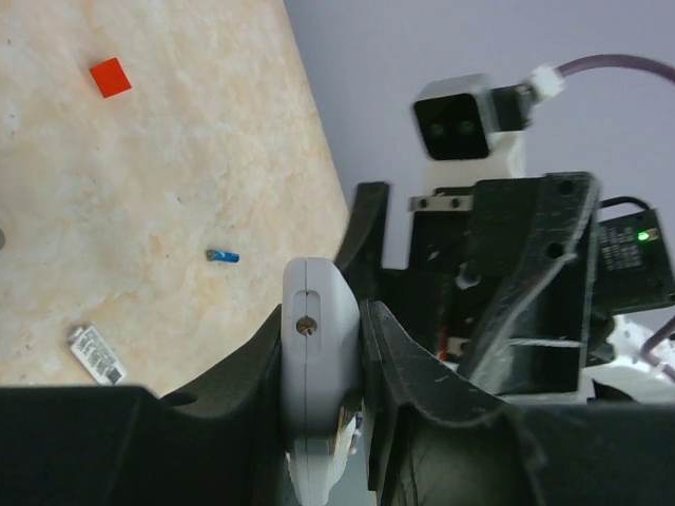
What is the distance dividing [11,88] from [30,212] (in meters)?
0.089

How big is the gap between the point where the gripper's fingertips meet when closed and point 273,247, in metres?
0.450

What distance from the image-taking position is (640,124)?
660mm

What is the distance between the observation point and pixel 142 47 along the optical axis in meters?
0.430

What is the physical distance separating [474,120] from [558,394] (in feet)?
0.469

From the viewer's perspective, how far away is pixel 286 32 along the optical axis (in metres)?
0.692

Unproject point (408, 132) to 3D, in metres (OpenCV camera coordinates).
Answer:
(0.121, -0.207, 0.781)

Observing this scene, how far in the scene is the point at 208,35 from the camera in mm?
521

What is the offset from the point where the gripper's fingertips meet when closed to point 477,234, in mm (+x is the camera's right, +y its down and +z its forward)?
(74, -29, 89)

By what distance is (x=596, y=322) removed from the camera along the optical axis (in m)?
0.288

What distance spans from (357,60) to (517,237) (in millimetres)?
617

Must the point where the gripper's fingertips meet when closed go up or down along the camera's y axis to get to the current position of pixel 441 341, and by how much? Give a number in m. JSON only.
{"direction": "down", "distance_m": 0.028}

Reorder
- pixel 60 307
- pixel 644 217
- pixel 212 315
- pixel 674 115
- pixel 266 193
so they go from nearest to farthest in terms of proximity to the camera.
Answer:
pixel 644 217 → pixel 60 307 → pixel 212 315 → pixel 266 193 → pixel 674 115

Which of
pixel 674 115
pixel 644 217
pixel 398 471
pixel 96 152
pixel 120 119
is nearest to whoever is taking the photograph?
pixel 398 471

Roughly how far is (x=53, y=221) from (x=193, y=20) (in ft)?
0.965

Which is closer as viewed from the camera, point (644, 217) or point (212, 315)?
point (644, 217)

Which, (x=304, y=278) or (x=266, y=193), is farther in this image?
(x=266, y=193)

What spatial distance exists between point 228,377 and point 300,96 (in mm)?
678

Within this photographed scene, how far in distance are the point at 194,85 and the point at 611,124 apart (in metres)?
0.590

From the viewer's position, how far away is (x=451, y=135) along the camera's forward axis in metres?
0.258

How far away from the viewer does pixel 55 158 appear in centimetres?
33.9

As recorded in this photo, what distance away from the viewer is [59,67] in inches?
13.80

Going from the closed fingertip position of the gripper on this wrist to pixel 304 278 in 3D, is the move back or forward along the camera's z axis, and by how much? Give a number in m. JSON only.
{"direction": "back", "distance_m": 0.029}

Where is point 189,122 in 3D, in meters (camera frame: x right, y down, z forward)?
(-0.156, -0.137, 0.476)

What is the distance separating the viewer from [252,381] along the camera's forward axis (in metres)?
0.085

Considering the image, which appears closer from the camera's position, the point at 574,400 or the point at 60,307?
the point at 574,400

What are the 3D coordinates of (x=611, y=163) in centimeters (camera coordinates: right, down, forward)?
(41.9, -13.6, 69.7)
